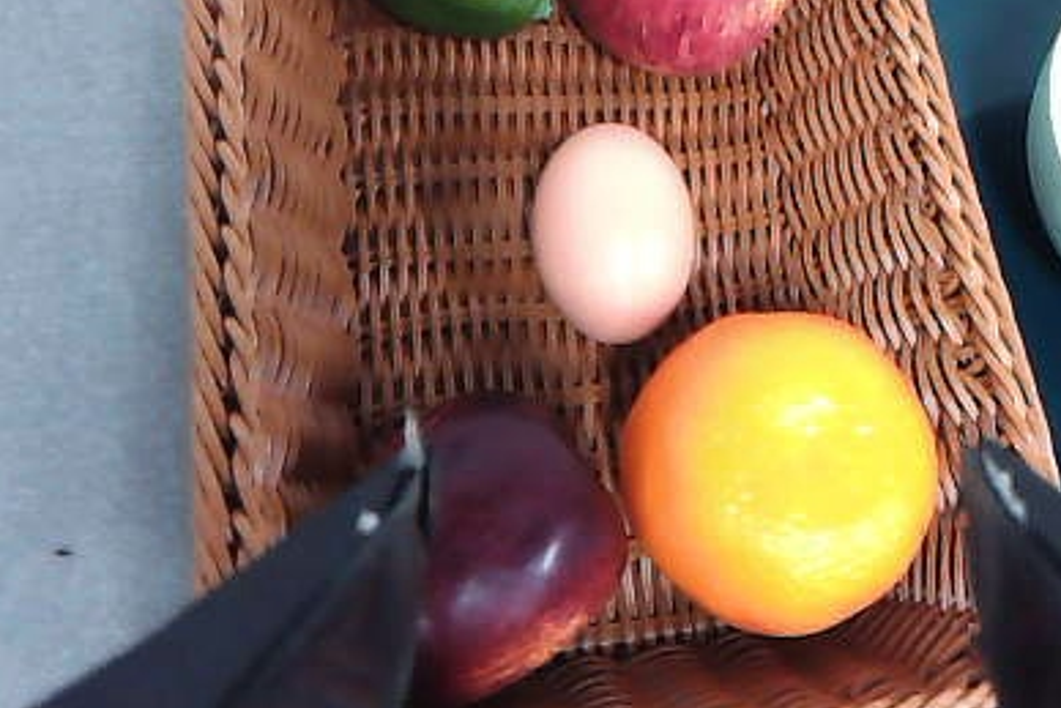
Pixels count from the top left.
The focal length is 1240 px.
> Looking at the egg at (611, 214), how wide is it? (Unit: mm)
43
